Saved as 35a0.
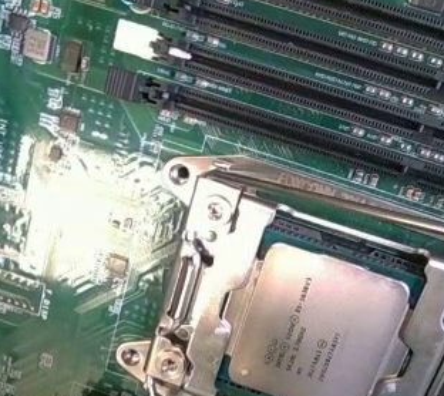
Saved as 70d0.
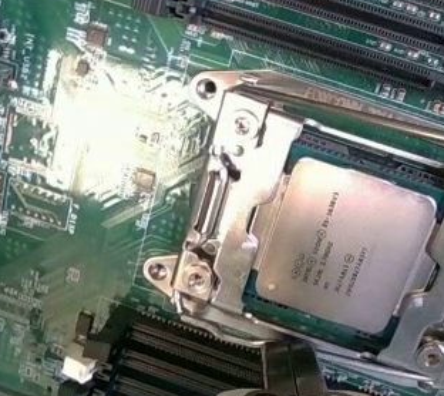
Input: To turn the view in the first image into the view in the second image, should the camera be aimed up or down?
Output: down
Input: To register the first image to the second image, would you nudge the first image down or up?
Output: up
